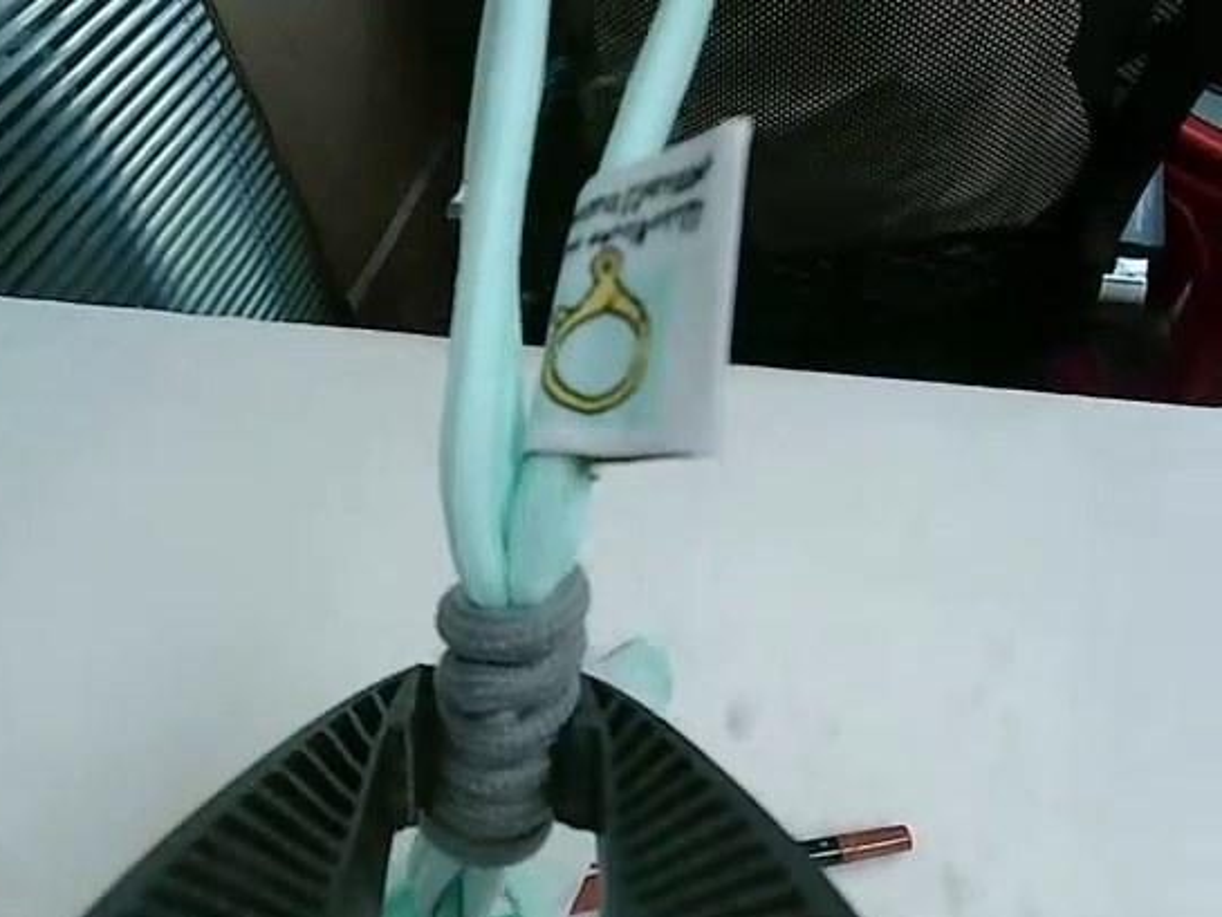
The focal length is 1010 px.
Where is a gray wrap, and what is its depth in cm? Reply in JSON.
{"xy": [501, 718], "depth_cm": 12.5}
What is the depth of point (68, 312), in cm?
58.6
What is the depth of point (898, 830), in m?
0.36
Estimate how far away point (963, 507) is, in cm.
44.5
